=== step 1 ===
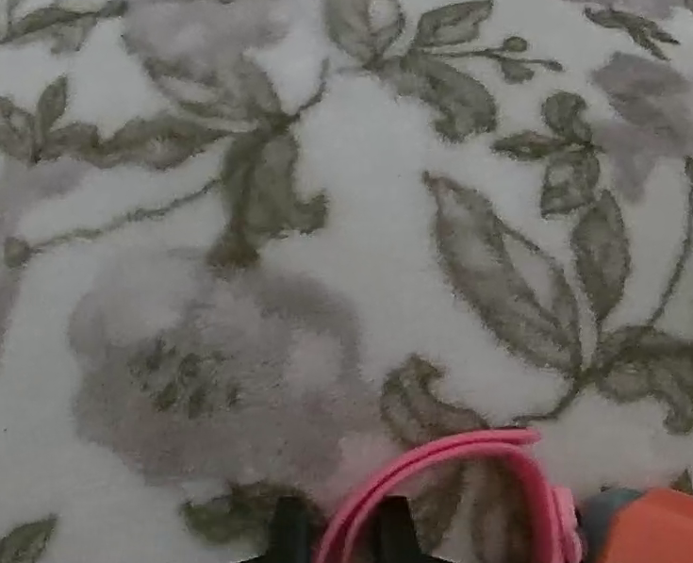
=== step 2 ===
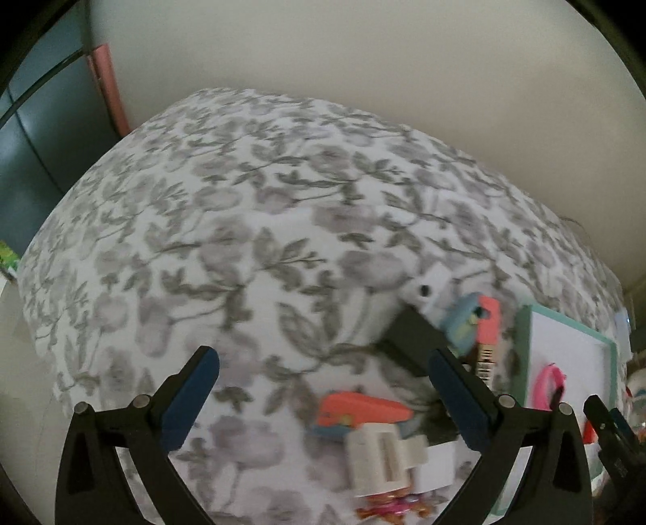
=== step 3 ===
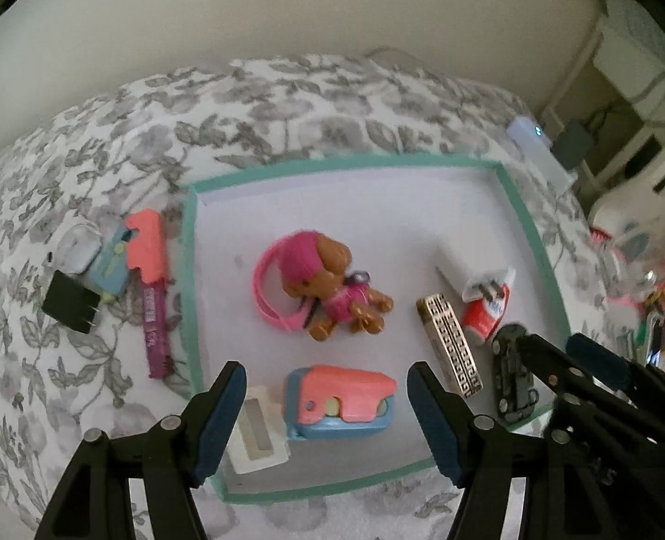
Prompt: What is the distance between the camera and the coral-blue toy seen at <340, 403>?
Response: 13.9 centimetres

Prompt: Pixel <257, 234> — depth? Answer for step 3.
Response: 21.7 centimetres

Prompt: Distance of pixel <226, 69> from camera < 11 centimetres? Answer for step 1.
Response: no

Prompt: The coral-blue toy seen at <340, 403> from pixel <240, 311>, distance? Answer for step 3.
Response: 9.8 centimetres

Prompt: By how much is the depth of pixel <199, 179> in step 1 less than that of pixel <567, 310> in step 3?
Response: 7.3 centimetres

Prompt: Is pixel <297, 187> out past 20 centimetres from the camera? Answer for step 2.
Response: yes

